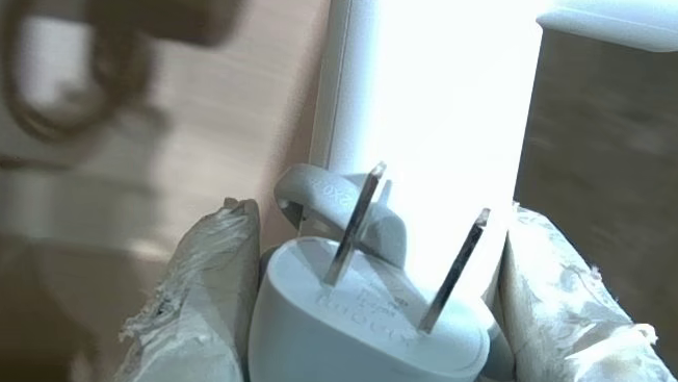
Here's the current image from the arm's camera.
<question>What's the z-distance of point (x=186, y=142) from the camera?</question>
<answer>I'd estimate 40.1 cm.</answer>
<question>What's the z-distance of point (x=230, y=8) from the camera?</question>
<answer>I'd estimate 38.9 cm.</answer>
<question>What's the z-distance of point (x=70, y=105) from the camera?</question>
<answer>I'd estimate 36.1 cm.</answer>
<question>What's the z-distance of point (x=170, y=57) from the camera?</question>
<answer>I'd estimate 38.1 cm.</answer>
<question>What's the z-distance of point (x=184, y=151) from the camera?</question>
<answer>I'd estimate 40.3 cm.</answer>
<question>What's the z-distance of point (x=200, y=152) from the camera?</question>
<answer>I'd estimate 40.9 cm.</answer>
